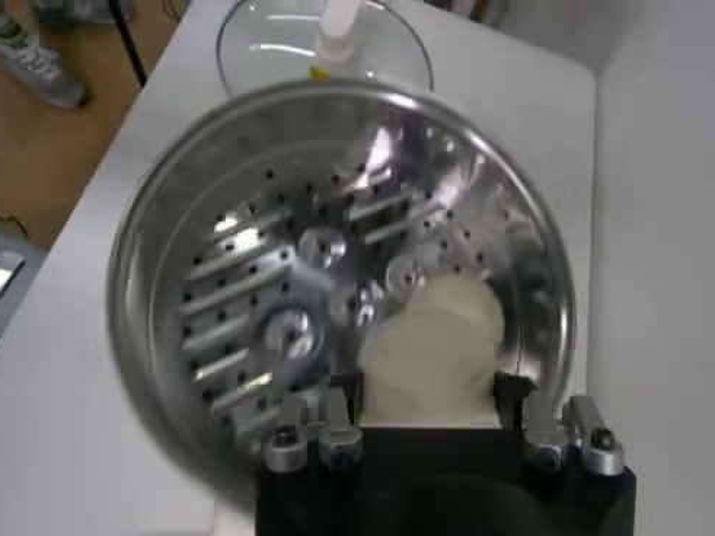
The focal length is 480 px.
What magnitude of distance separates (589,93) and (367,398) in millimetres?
690

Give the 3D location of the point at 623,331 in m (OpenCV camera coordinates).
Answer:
(0.301, 0.071, 0.507)

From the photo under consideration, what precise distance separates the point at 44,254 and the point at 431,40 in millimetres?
872

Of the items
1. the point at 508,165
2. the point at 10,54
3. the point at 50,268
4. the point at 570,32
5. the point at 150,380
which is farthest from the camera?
the point at 10,54

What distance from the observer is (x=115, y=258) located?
0.941 feet

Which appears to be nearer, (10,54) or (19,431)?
(19,431)

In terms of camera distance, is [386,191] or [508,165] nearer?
[508,165]

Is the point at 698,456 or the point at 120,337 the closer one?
the point at 120,337

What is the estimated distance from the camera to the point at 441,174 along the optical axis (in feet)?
1.307

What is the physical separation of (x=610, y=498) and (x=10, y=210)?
152.3 centimetres

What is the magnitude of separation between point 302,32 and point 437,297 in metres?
0.490

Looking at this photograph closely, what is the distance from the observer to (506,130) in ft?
2.145

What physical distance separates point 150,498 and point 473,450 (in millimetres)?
391

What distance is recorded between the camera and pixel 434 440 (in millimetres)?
153

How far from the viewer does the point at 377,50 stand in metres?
0.671

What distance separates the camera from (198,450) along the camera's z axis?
287 millimetres

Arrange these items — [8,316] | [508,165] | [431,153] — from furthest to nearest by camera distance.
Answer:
[8,316]
[431,153]
[508,165]

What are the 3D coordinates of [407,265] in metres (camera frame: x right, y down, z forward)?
(0.041, -0.002, 0.386)

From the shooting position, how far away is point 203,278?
35.8 cm

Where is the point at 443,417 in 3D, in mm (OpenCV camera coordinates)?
(38, 65, 206)

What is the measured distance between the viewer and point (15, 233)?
1.257m

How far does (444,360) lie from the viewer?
22.2cm

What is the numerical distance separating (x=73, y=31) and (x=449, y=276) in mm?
1668
